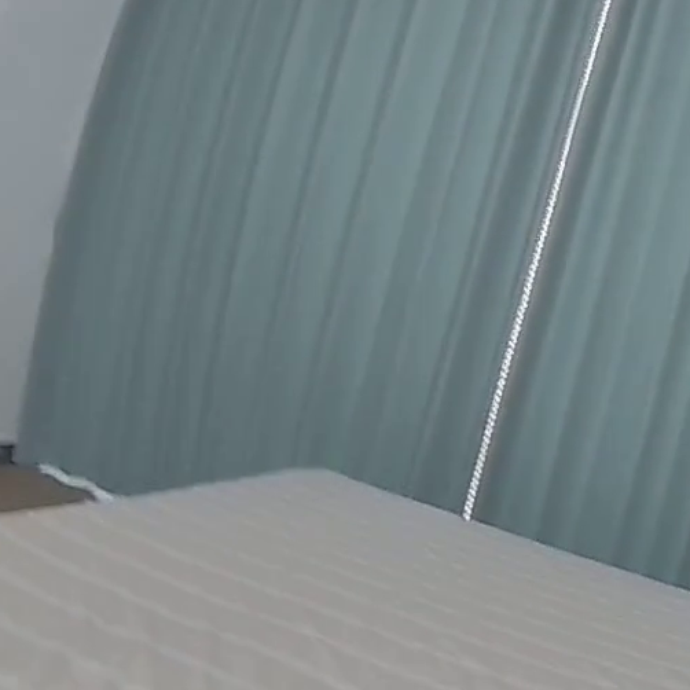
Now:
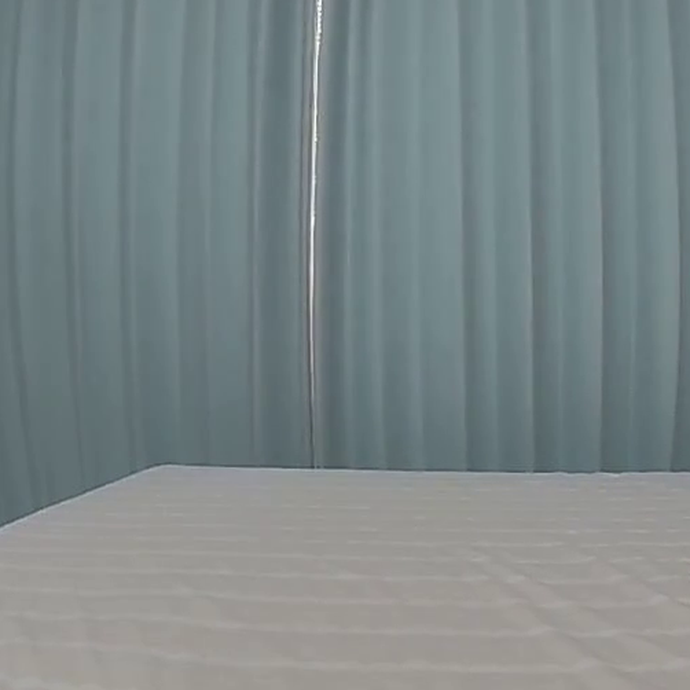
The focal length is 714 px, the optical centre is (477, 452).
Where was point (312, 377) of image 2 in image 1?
[489, 422]
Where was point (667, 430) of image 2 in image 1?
out of view
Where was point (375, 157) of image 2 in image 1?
[609, 225]
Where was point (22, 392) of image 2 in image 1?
[212, 352]
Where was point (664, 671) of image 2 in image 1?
out of view
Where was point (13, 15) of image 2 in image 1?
out of view
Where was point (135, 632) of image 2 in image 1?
[252, 665]
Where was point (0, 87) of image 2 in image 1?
[266, 62]
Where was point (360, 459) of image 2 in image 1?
[512, 515]
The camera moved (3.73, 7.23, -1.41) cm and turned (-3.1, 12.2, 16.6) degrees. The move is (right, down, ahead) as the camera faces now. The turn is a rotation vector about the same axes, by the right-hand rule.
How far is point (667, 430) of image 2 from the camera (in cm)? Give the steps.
Match in image 1: out of view, so can't triangulate
Estimated depth ≈ 195.5 cm
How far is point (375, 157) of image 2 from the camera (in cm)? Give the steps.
Match in image 1: (609, 225)
Lens distortion: too large to triangulate
Estimated depth ≈ 181.0 cm
